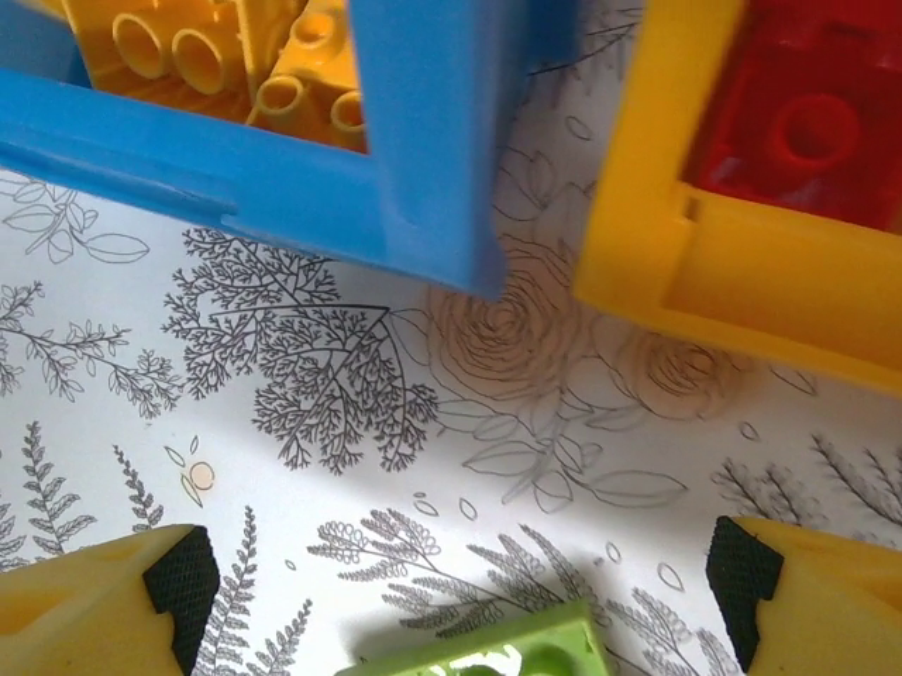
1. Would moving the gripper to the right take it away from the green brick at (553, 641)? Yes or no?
no
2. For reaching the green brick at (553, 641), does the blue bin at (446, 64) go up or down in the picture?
down
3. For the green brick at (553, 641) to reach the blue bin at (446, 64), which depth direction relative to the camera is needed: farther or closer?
closer
